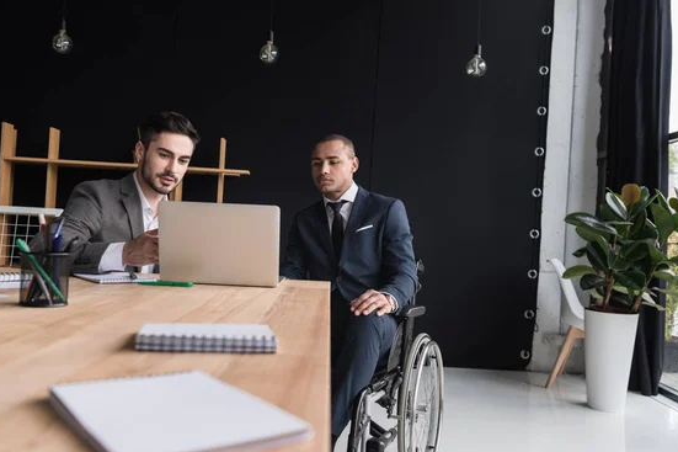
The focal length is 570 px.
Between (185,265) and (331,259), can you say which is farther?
(331,259)

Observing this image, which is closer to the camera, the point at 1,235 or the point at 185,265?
the point at 185,265

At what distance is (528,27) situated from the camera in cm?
440

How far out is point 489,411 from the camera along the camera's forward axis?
3273 millimetres

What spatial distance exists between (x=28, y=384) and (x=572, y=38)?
4.68 meters

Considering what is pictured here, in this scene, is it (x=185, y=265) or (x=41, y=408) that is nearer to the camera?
(x=41, y=408)

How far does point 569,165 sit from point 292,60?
7.53 feet

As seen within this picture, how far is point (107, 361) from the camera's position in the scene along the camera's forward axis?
70 centimetres

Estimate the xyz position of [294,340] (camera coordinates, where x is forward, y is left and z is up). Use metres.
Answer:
(0.88, 0.07, -0.18)

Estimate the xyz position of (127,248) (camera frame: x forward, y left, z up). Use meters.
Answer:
(1.77, 0.66, -0.07)

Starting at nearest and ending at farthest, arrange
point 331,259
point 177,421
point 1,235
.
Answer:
point 177,421
point 331,259
point 1,235

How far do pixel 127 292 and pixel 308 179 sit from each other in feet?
9.85

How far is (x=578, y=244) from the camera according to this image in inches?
173

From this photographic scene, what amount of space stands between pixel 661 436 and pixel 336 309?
195 cm

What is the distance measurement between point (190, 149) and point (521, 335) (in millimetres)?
3019

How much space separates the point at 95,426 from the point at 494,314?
417cm

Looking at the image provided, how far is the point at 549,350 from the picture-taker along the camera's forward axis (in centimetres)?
437

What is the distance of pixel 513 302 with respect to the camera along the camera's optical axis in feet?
14.3

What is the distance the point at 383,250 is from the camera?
8.39 ft

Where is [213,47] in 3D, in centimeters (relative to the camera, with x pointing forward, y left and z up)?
(433, 96, 137)

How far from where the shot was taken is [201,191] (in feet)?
14.1

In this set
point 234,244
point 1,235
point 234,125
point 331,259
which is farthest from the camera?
point 234,125

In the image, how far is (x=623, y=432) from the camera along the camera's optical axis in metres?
3.00
